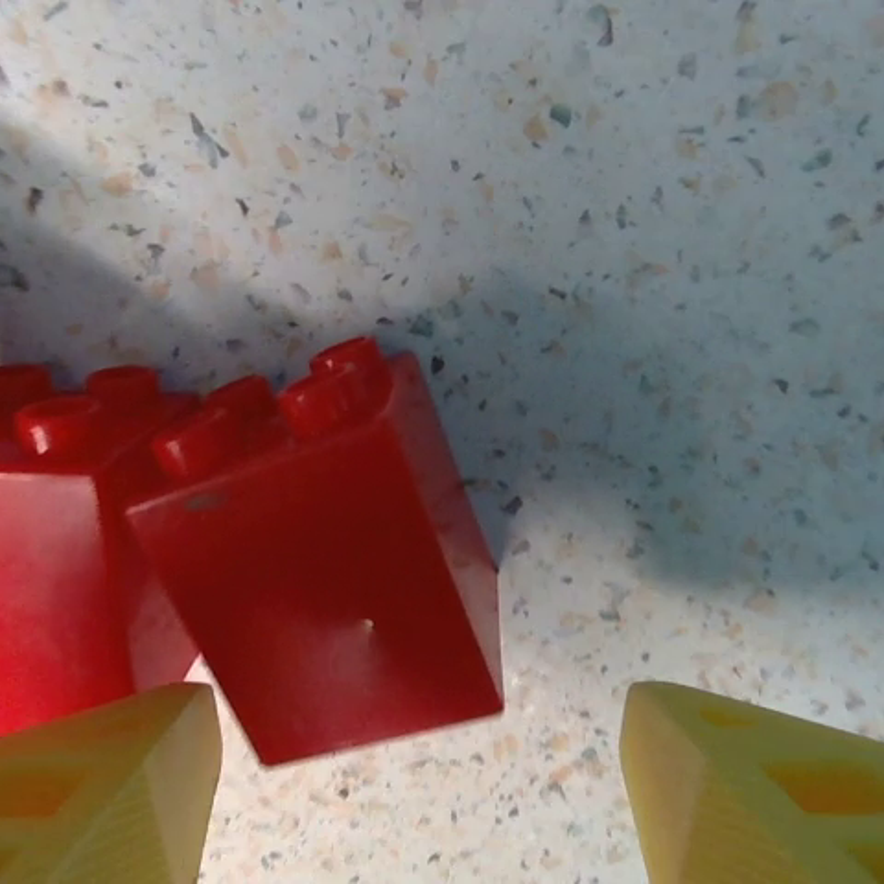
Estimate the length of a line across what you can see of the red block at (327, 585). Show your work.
True size ≈ 4.7 cm
Endpoints: (252, 386), (387, 741)
Size in the image = sqrt((387 - 252)^2 + (741 - 386)^2) = 380 px
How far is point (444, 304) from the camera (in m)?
0.10
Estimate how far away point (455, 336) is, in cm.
10.0
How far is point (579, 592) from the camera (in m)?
0.11
